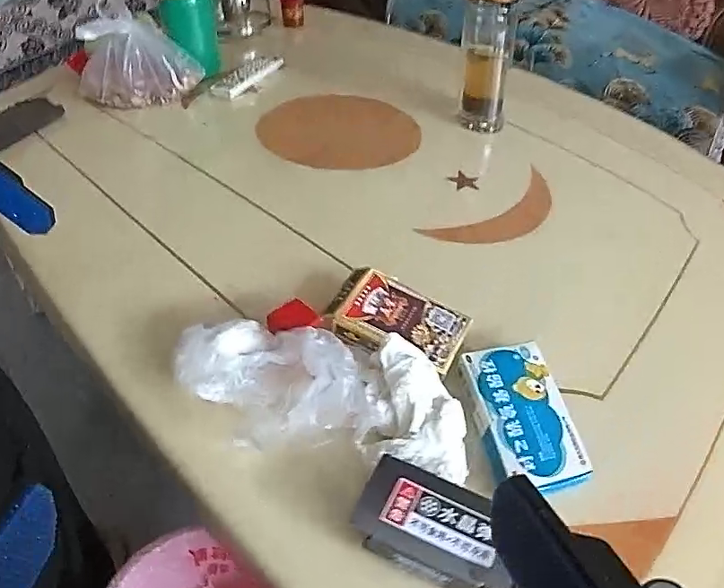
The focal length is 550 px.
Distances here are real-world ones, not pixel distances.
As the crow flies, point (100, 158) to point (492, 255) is 19 inches.
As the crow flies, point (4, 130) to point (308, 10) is 26 inches.
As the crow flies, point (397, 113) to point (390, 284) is 14 inches.
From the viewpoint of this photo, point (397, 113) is 27 inches away.
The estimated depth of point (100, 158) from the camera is 24 inches.
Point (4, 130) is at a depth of 27 inches.
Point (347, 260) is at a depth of 19 inches.
